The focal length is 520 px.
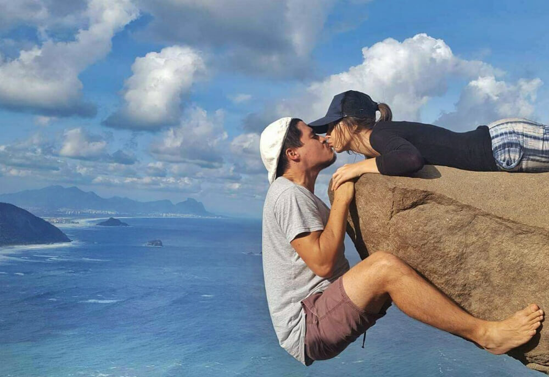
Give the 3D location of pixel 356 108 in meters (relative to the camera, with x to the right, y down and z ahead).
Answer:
(0.69, -0.68, 4.36)

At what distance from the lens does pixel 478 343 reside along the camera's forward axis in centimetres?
375

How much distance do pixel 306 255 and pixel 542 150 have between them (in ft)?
6.91

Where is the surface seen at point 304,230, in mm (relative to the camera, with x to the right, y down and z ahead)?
(219, 309, 3770)

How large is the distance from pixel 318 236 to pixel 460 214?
104 cm

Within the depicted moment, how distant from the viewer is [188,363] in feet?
234

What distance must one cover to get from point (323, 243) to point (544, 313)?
167 centimetres

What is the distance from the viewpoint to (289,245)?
4023 mm

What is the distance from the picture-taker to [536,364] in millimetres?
3932

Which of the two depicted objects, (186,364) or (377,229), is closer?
(377,229)

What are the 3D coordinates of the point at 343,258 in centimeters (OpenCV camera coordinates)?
(56, 56, 416)

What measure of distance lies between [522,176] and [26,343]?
81.2 meters

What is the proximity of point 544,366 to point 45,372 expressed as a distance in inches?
2892

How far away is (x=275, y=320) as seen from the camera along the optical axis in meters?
4.12

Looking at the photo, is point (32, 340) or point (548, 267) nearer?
point (548, 267)

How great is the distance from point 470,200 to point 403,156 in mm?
573

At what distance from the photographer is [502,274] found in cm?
375

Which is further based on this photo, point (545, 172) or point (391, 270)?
point (545, 172)

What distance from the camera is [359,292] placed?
3648 mm

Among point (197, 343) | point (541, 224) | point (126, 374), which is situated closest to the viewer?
point (541, 224)

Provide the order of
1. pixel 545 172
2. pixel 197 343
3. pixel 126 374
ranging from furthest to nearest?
pixel 197 343 > pixel 126 374 > pixel 545 172

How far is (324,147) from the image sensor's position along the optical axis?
439 centimetres

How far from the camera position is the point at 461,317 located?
144 inches
